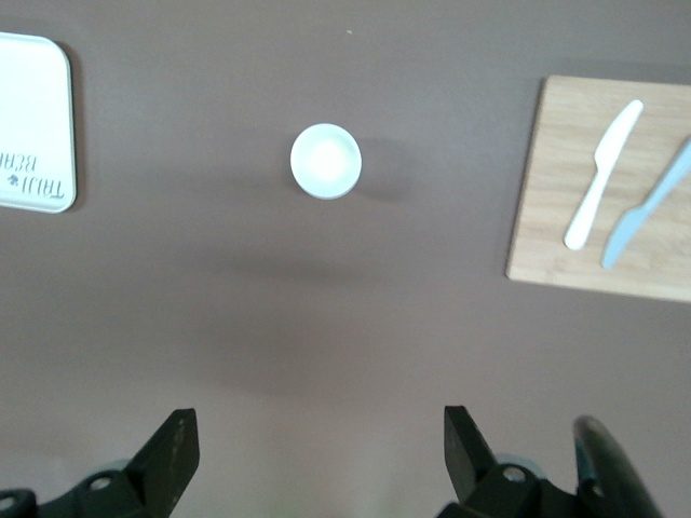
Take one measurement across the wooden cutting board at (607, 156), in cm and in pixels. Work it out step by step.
Real span ≈ 24.4 cm
Opposite edges: (598, 290), (613, 79)
Span in pixels = sqrt((613 - 598)^2 + (290 - 79)^2) = 212 px
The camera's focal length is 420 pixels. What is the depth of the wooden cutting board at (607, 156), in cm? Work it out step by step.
Depth = focal length * real span / span in pixels = 420 * 24.4 / 212 = 48.3 cm
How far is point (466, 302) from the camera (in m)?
0.54
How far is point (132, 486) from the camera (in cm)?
10.9
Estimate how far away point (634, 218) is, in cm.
48.6
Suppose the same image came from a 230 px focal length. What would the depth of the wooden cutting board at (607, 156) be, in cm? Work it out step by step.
Depth = focal length * real span / span in pixels = 230 * 24.4 / 212 = 26.5 cm
